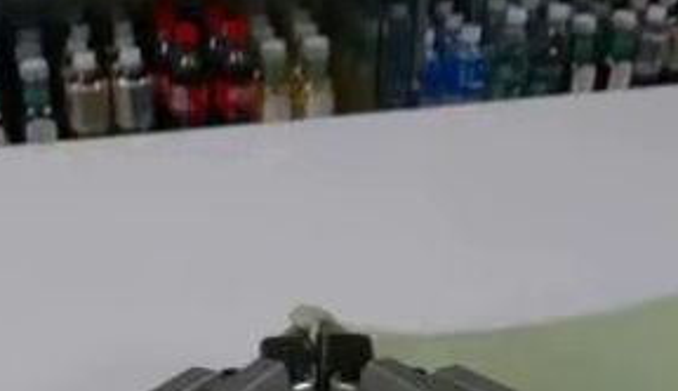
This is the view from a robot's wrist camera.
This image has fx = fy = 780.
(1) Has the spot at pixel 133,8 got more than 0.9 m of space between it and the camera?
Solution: yep
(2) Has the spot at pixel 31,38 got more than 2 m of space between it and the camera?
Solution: nope
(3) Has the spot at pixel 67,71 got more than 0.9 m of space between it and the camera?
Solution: yep
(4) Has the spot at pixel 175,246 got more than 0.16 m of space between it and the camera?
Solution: yep
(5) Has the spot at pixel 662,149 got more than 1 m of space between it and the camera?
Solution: nope
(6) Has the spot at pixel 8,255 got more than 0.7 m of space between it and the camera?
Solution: nope
